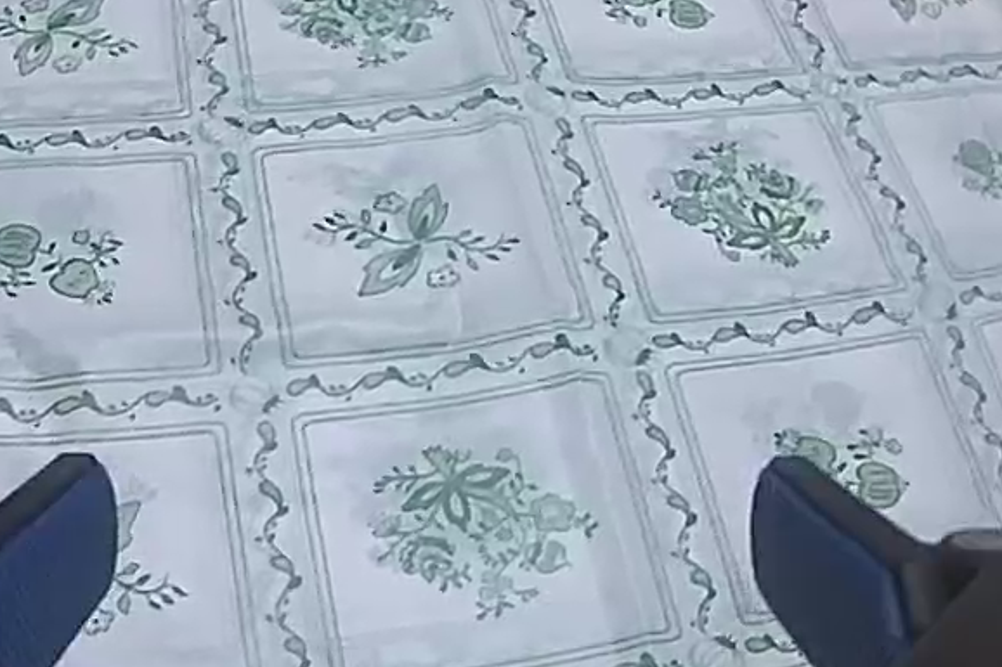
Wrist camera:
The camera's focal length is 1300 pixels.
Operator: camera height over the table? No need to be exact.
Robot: around 297 millimeters
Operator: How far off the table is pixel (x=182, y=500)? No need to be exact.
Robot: around 0 millimeters
